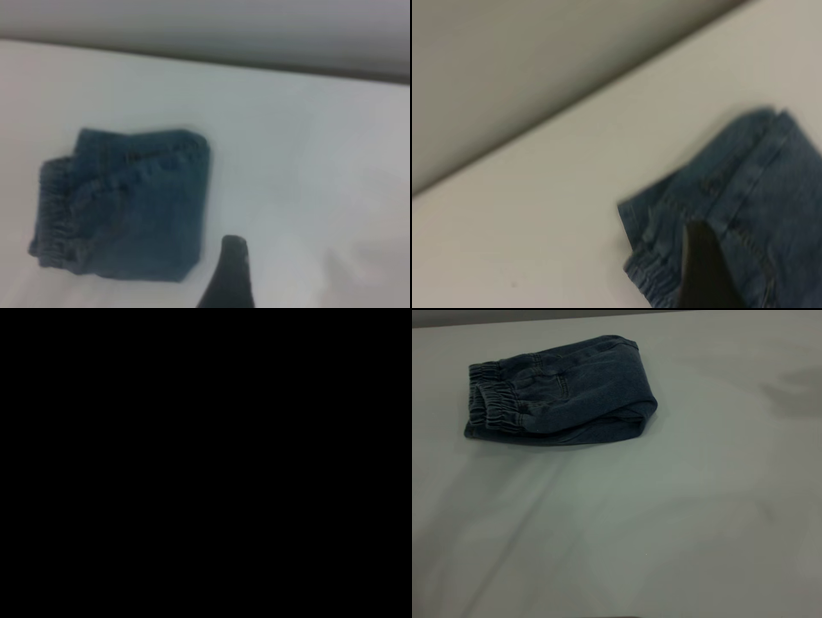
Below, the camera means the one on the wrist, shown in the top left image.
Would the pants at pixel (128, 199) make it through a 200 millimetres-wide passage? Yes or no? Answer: no
